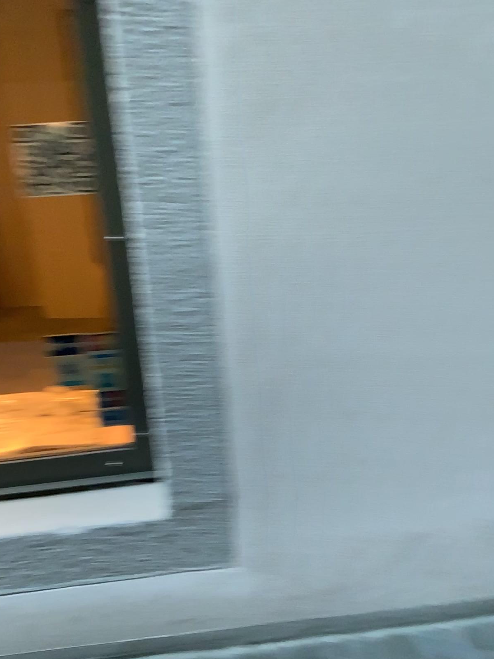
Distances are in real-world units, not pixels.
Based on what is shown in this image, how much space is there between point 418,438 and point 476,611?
52cm

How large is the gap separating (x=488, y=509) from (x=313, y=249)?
30.9 inches

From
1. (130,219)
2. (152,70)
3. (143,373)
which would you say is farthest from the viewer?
(143,373)

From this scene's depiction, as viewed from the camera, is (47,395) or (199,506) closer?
(199,506)

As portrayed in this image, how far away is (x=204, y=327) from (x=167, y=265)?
0.15 meters

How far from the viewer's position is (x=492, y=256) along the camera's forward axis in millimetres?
1412

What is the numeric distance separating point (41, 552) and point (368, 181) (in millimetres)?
1087

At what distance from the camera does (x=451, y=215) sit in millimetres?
1377

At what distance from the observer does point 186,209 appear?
1316mm

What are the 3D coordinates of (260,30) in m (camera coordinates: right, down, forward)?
(0.03, -0.56, 1.24)

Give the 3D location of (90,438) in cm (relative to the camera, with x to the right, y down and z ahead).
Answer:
(-39, 28, 166)

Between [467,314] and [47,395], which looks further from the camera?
[47,395]

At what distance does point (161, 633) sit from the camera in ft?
5.15

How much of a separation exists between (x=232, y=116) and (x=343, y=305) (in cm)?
44

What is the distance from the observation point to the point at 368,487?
5.00 feet

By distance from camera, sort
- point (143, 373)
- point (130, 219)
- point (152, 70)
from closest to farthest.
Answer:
point (152, 70) → point (130, 219) → point (143, 373)

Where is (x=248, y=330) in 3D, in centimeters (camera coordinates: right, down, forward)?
(0, 0, 140)

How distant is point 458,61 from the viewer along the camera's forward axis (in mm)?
1295

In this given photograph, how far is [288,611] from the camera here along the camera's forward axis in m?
1.59

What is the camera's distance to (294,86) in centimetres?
127

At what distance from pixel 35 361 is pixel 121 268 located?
8.69 feet

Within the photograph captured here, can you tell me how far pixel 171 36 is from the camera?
1.23m

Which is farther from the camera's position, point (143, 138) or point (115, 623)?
point (115, 623)
